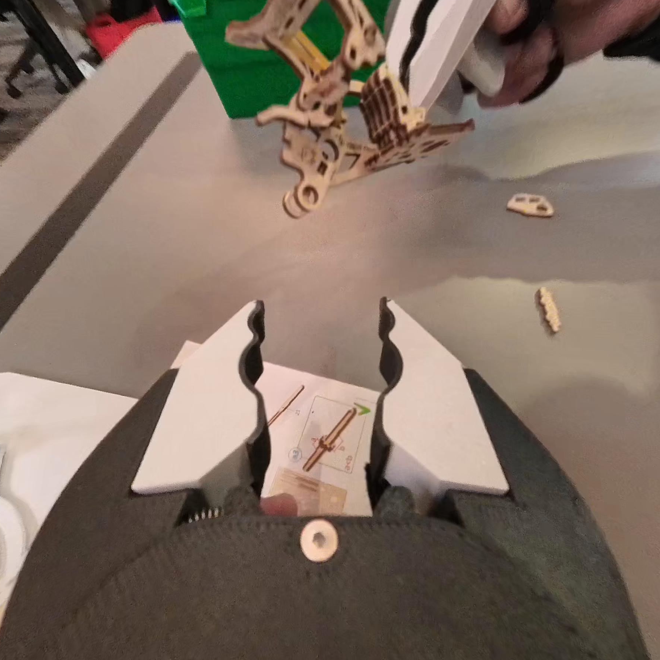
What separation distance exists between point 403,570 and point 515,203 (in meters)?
0.274

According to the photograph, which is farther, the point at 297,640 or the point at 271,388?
the point at 271,388

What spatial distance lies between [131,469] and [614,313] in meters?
0.264

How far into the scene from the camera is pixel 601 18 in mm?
186

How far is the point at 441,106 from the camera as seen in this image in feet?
0.634

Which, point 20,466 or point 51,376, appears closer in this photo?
point 20,466

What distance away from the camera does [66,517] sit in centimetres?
5.4

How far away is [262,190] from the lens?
0.289 meters

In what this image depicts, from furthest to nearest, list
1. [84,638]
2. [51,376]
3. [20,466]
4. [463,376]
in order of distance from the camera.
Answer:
[51,376]
[20,466]
[463,376]
[84,638]

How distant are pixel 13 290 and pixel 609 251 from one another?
1.590 ft

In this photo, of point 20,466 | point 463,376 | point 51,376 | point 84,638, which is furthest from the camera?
point 51,376

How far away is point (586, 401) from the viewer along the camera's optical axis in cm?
17.4

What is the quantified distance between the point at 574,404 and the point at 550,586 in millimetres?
163

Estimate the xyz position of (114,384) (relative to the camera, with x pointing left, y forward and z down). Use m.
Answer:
(0.153, 0.208, 0.038)

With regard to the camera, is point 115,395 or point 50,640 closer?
point 50,640

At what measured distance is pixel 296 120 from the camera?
0.119 m

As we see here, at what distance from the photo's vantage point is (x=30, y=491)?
17.5cm

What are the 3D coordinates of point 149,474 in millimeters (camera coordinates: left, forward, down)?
(38, 62, 30)

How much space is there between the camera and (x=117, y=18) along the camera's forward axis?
72.64 inches

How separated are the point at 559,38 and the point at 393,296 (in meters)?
0.193

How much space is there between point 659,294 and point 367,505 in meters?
0.228

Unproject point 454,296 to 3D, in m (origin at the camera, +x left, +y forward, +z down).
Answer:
(-0.088, 0.214, -0.025)

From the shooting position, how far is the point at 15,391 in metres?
0.209
